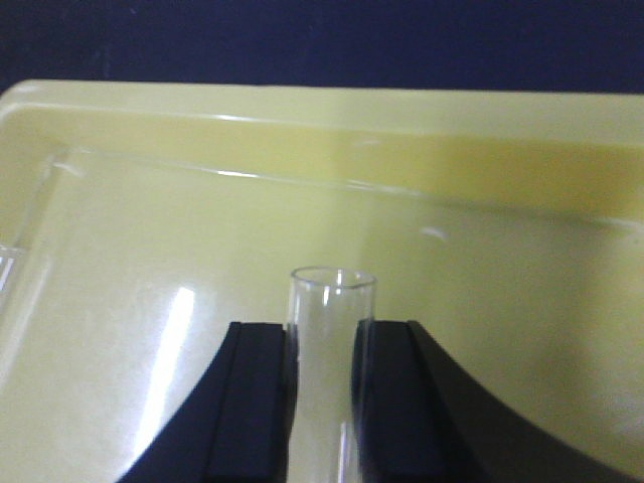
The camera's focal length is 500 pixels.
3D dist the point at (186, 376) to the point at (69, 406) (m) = 0.063
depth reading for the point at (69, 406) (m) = 0.211
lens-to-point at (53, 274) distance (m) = 0.239
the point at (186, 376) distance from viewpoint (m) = 0.187
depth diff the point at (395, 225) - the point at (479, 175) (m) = 0.023
